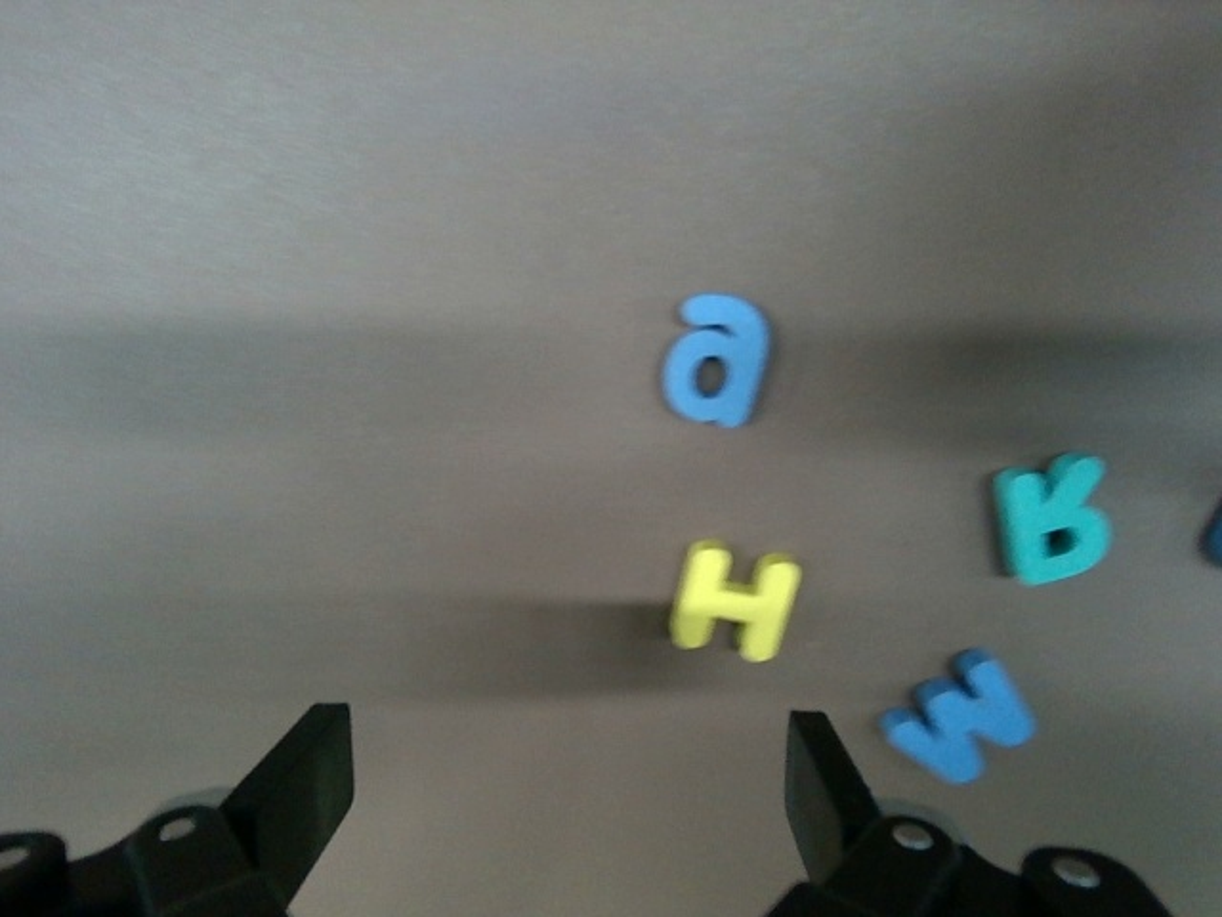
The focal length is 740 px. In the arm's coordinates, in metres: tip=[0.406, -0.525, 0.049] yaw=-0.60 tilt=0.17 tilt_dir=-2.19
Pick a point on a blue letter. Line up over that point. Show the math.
Blue letter: pixel (732, 335)
Going straight down, the gripper lands at: (582, 627)
Error right in the image ≈ 0.042 m
Error up in the image ≈ 0.086 m
Image right, in the arm's axes = (cos(yaw), sin(yaw)) = (cos(-0.60), sin(-0.60)) = (0.825, -0.565)
Image up, in the arm's axes = (-sin(yaw), cos(yaw)) = (0.565, 0.825)
Move = error right × image right + error up × image up = 0.042 × (0.825, -0.565) + 0.086 × (0.565, 0.825) = (0.083, 0.047) m
Goal = tip + move = (0.406, -0.525) + (0.083, 0.047) = (0.489, -0.478) m
Distance to move = √(0.083² + 0.047²) = 0.095 m
Lined up before moving (within 0.02 m)? 0.095 ≥ 0.02, so no
